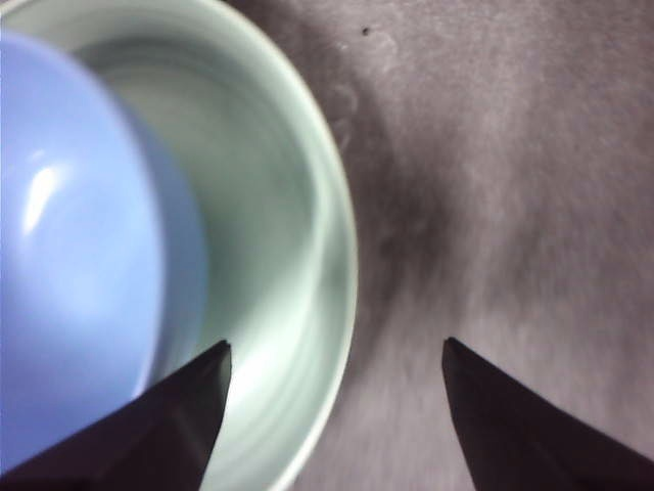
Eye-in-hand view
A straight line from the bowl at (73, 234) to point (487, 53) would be 169 millimeters long.
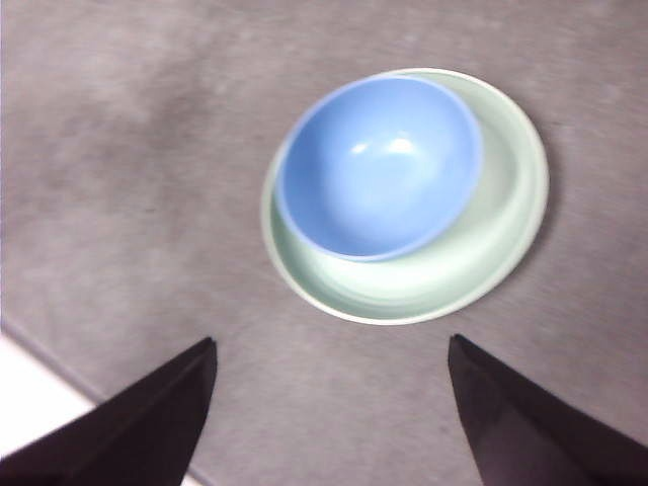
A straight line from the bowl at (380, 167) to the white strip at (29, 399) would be 361 millimeters long.
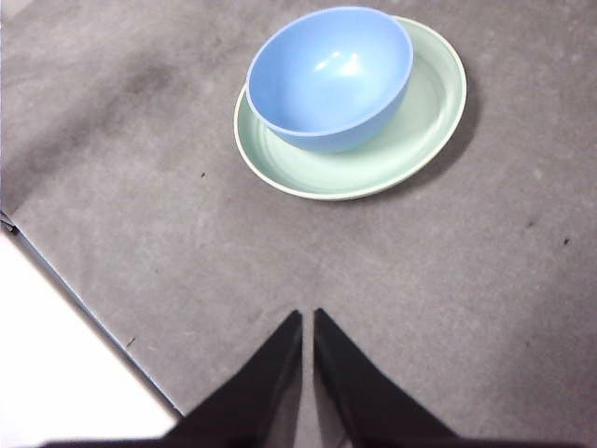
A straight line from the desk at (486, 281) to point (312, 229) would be 135 millimeters long.
